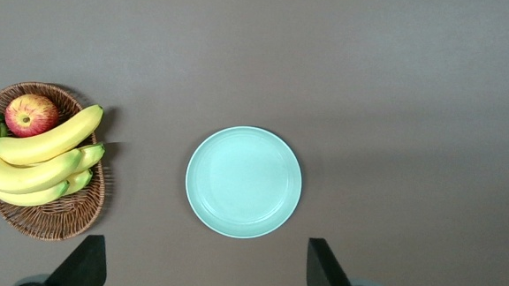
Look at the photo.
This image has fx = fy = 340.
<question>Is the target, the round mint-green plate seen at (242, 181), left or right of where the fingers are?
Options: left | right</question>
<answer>right</answer>
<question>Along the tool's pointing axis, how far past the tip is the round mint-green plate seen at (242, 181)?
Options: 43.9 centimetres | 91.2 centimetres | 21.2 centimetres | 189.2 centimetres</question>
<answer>43.9 centimetres</answer>
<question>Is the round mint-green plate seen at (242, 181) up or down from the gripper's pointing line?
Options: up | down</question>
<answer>down</answer>
